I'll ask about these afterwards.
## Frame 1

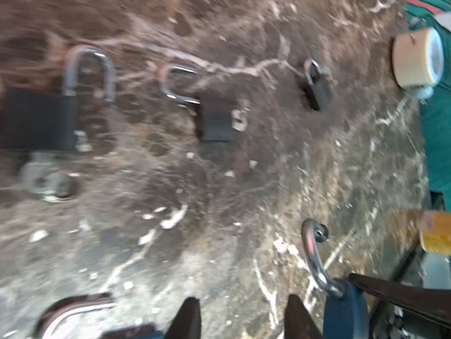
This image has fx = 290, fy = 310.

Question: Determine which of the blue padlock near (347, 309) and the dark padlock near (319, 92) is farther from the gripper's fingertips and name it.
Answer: The dark padlock.

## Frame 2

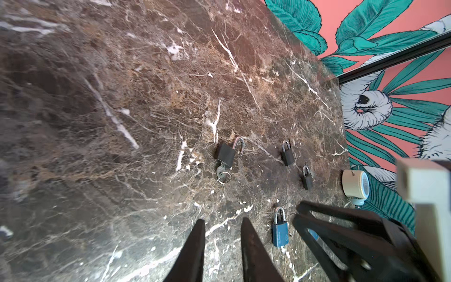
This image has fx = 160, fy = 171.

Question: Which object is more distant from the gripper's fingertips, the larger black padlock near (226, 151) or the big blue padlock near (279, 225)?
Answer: The big blue padlock.

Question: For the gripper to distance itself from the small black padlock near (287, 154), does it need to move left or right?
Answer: Left.

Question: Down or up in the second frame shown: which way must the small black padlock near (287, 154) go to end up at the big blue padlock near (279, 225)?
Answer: Down.

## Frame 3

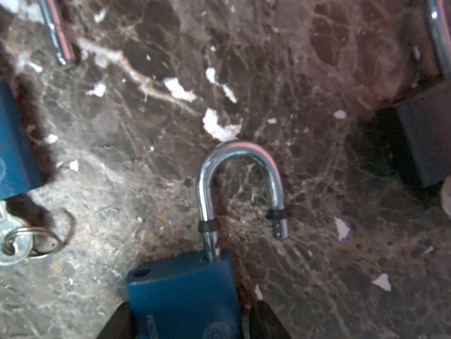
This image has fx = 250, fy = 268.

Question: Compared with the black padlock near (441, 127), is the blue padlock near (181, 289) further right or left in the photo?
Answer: Left.

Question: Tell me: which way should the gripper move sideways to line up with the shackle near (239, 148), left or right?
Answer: Right.

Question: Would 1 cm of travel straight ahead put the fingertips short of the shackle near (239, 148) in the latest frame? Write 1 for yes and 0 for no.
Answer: 1

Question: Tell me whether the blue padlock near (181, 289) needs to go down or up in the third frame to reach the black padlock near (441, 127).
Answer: Up.

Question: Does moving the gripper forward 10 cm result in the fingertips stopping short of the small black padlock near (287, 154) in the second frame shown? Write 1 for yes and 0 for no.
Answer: 1

